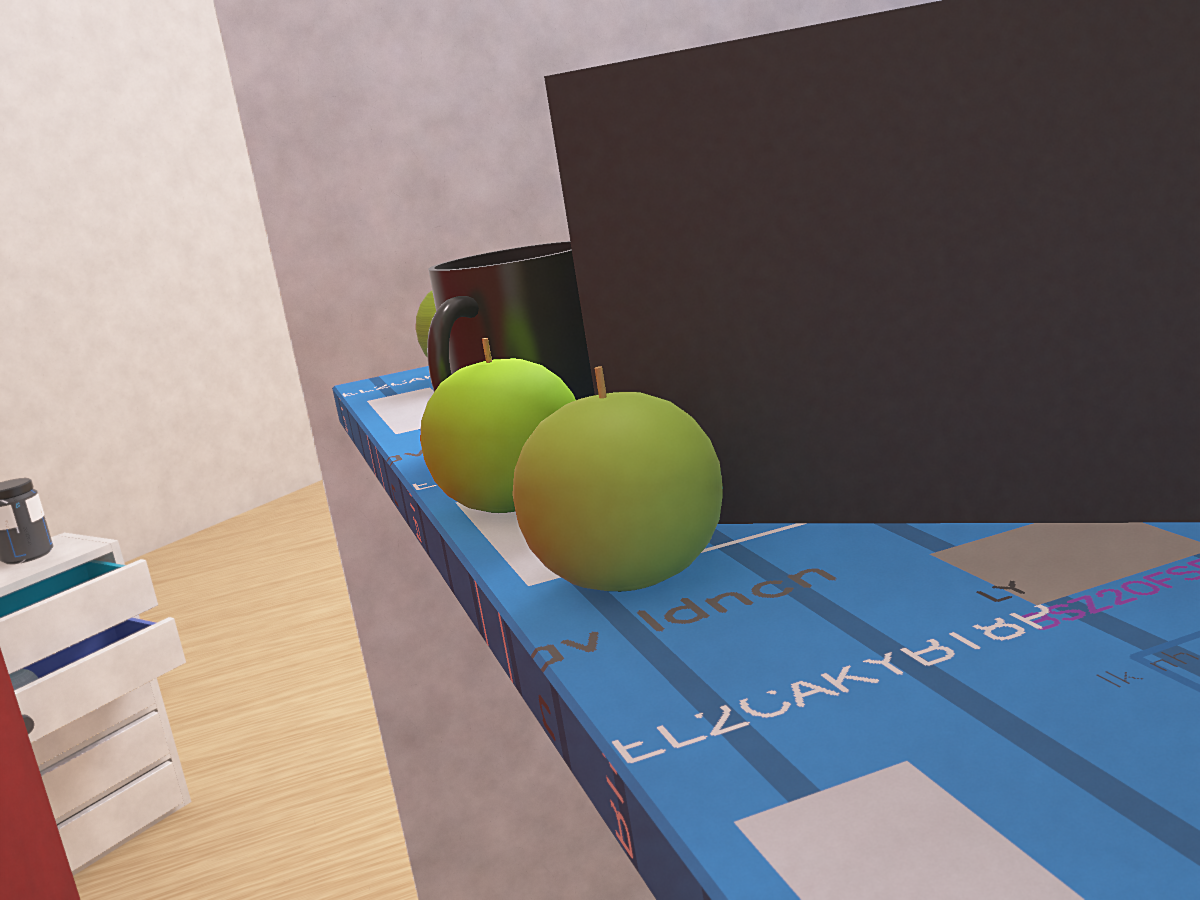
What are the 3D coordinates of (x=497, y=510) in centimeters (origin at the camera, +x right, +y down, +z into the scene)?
(-4.2, 2.5, 47.3)

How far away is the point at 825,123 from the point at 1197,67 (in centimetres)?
10.8

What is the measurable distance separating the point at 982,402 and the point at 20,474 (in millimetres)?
3038

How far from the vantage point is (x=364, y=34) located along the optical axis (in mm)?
1030

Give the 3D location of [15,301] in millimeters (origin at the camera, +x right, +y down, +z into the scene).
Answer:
(-1496, -380, 2922)

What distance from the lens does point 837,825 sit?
0.240 m

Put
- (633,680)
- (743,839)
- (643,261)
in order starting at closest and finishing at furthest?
(743,839) → (633,680) → (643,261)

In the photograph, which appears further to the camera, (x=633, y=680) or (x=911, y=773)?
(x=633, y=680)

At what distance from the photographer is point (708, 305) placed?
1.337 feet

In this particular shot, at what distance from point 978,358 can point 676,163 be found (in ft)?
0.400

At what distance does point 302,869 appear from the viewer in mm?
1618

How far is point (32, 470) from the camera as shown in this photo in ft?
9.750

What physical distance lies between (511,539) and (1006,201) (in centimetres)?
21.9

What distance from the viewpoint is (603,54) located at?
1104 mm

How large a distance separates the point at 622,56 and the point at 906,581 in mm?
870

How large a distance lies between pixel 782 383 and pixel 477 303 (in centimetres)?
19.6

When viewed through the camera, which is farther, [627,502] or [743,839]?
[627,502]

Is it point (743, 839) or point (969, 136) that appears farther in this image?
point (969, 136)

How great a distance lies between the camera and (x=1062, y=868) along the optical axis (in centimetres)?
21.7

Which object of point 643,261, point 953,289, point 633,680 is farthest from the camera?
point 643,261

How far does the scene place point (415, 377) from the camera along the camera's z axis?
32.98 inches

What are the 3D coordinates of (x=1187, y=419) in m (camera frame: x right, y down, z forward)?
(0.183, -0.009, 0.356)

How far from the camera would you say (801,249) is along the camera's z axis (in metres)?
0.388
